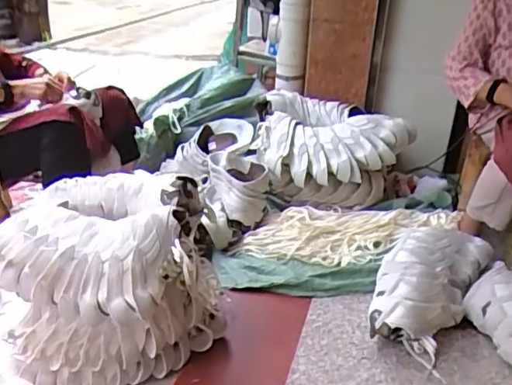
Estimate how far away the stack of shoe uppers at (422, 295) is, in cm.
130.5
